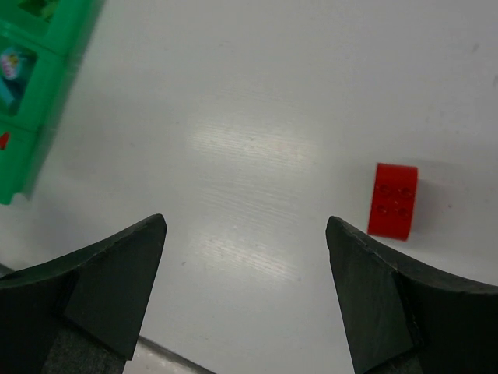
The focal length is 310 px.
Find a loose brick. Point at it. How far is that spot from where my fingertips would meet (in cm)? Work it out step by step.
Where the fingertips would meet: pixel (244, 223), depth ≈ 14.9 cm
Loose brick: pixel (393, 201), depth ≈ 24.1 cm
Ahead = object depth − fingertip depth = 24.1 − 14.9 = 9.2 cm
Right of the fingertips ≈ 11.5 cm
Down from the fingertips ≈ -0.6 cm
Straight-line distance = √(ahead² + right² + down²) = √(9.2² + 11.5² + (-0.6)²) = 14.7 cm
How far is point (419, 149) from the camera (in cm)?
29.8
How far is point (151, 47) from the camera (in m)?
0.421
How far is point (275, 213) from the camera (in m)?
0.343
